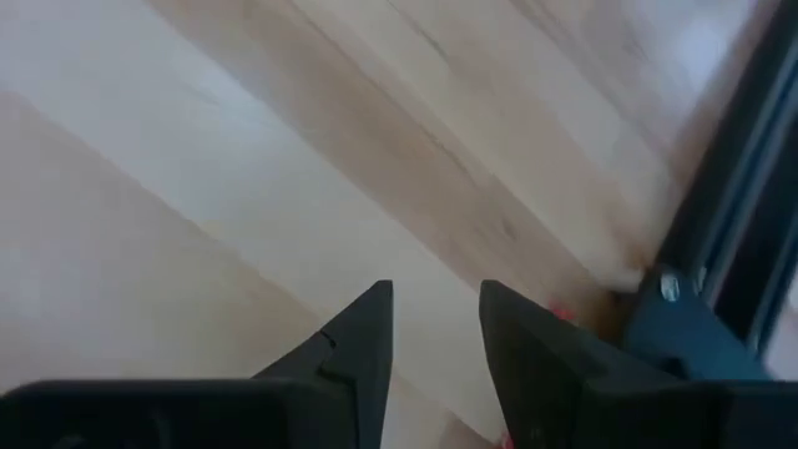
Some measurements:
Prompt: How far away is the black frame rail at (731, 213) from the hand's fingertips?
Options: 12 centimeters | 19 centimeters
Response: 19 centimeters

